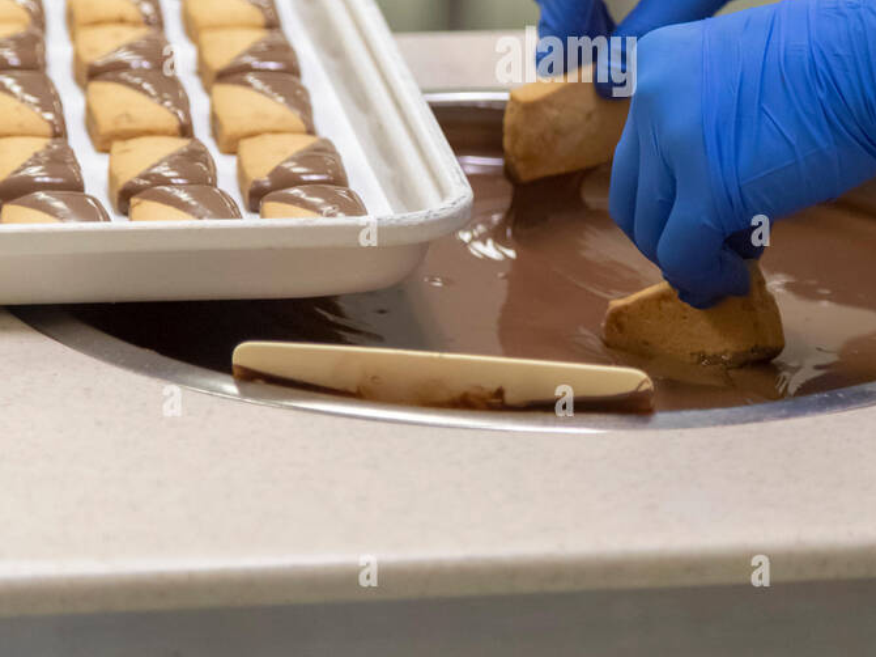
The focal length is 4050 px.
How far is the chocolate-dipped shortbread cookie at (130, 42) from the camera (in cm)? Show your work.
Endpoints: (73, 70), (171, 48)
Physical size ≈ 3.9 cm
Size in the image = √((171 − 73)² + (70 − 48)²) = 100 px
Distance = focal length × physical size / size in the image = 4050 × 3.9 / 100 = 157.9 cm
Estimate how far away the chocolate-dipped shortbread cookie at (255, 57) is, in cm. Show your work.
Endpoints: (197, 67), (295, 52)
Physical size ≈ 3.8 cm
Size in the image = √((295 − 197)² + (67 − 52)²) = 99 px
Distance = focal length × physical size / size in the image = 4050 × 3.8 / 99 = 155.5 cm
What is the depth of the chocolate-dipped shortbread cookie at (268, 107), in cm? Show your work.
Endpoints: (211, 120), (309, 99)
Physical size ≈ 3.8 cm
Size in the image = √((309 − 211)² + (120 − 99)²) = 100 px
Distance = focal length × physical size / size in the image = 4050 × 3.8 / 100 = 153.9 cm
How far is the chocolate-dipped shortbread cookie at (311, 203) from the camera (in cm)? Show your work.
Endpoints: (258, 207), (363, 204)
Physical size ≈ 3.7 cm
Size in the image = √((363 − 258)² + (207 − 204)²) = 105 px
Distance = focal length × physical size / size in the image = 4050 × 3.7 / 105 = 142.7 cm
